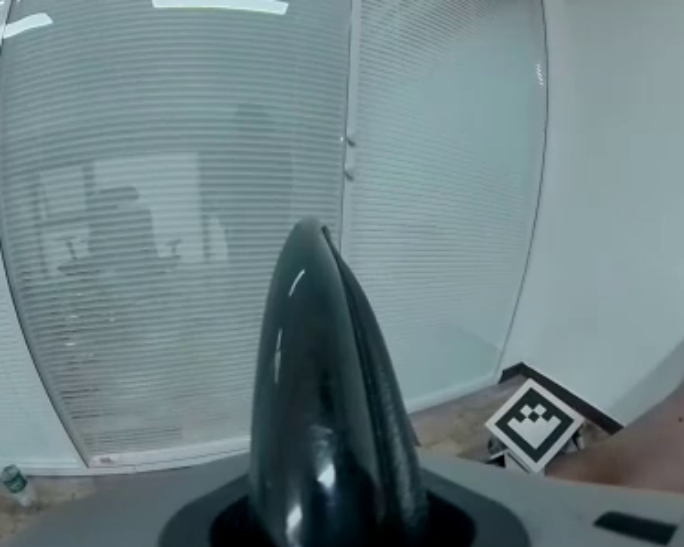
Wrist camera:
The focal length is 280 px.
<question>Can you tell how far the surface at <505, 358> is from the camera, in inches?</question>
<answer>62.0</answer>
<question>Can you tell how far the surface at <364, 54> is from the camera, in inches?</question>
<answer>32.8</answer>
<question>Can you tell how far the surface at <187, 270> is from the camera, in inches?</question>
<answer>31.0</answer>
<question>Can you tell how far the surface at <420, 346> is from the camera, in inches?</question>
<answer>49.2</answer>
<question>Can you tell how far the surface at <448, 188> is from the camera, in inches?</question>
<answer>42.9</answer>
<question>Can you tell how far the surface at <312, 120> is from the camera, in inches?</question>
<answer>32.8</answer>
